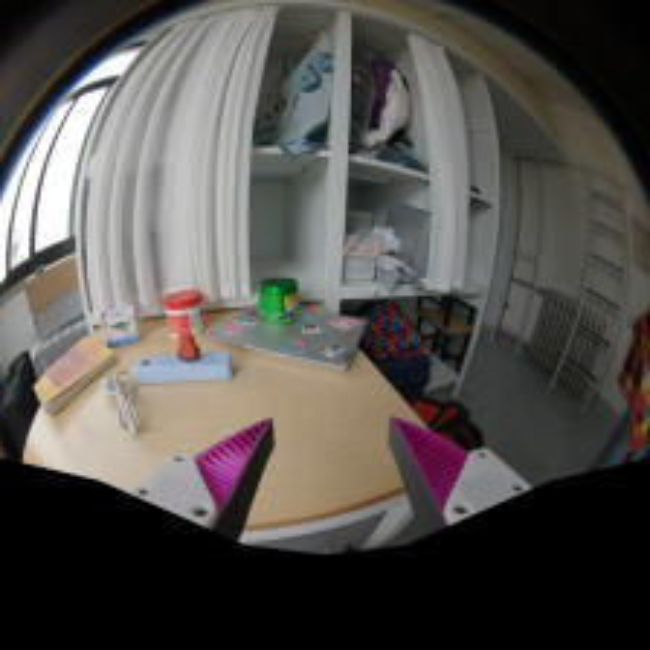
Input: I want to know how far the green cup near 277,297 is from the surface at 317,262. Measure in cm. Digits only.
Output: 35.5
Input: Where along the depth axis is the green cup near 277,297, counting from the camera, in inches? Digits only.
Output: 21.0
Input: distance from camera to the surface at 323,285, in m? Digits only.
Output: 0.748
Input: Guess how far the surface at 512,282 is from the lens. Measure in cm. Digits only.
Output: 207.9
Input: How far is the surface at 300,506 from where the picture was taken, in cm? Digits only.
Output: 20.0
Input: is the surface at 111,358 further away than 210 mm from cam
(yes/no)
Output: Yes
